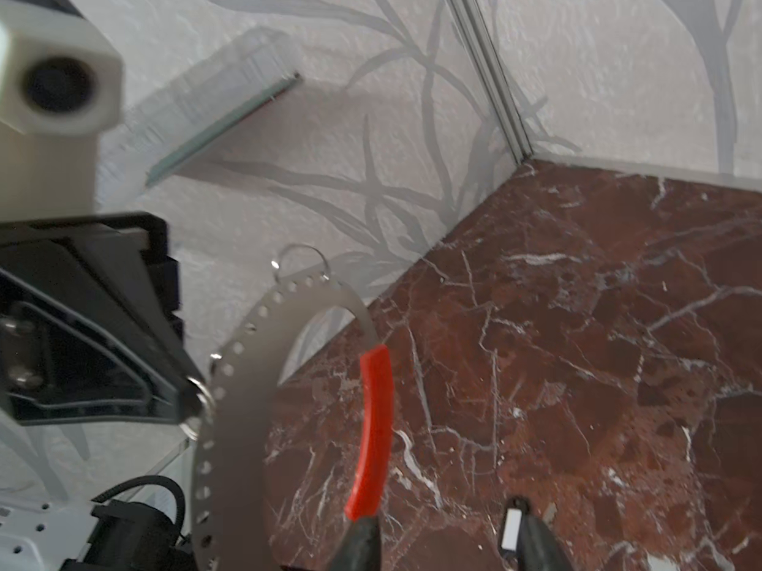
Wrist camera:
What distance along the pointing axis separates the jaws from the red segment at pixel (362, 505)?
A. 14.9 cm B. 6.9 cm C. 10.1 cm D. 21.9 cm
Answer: B
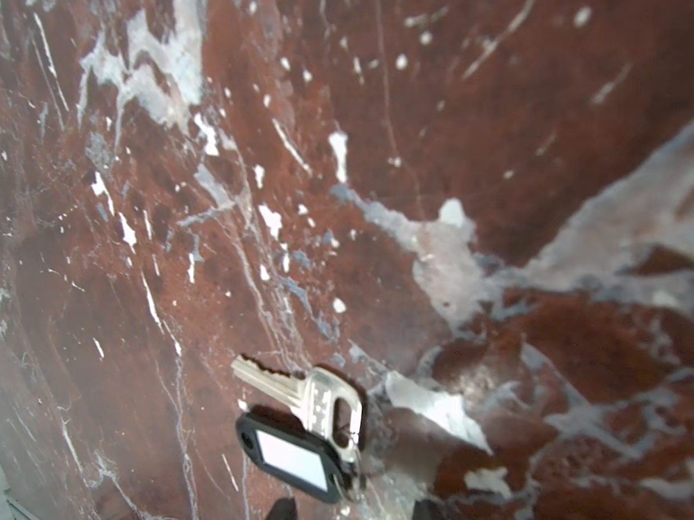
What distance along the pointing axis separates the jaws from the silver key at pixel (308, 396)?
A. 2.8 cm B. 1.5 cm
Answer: A
